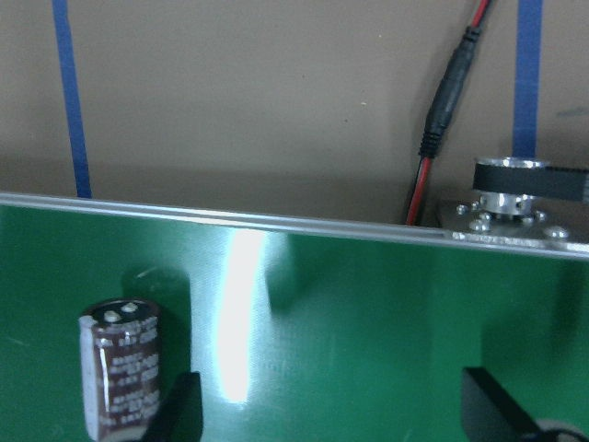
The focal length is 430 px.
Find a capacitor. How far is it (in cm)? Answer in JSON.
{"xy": [120, 331], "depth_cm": 16.2}
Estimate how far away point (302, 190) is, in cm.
22.7
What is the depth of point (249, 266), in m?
0.173
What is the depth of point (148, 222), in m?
0.181
